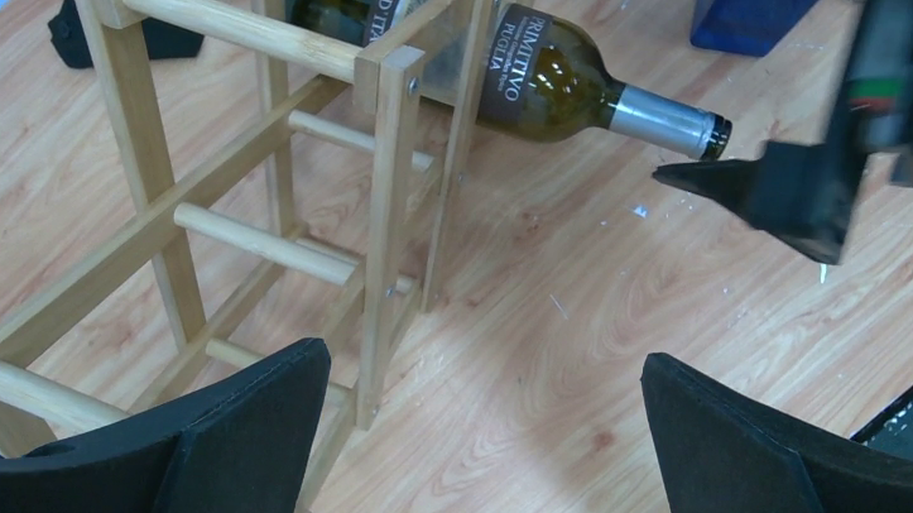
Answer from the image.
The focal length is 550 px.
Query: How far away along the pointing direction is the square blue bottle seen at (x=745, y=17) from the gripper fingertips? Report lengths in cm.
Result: 29
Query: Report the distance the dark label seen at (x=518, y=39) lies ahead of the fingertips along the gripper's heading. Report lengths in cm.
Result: 22
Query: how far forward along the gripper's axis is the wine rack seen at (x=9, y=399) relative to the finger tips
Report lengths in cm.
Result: 1
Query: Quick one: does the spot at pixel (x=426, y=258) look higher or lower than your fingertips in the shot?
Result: higher
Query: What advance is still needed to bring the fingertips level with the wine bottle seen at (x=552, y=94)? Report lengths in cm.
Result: 20
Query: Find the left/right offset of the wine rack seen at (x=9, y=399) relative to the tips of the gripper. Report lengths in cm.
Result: left 17
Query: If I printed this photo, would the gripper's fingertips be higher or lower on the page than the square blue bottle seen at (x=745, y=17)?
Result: lower
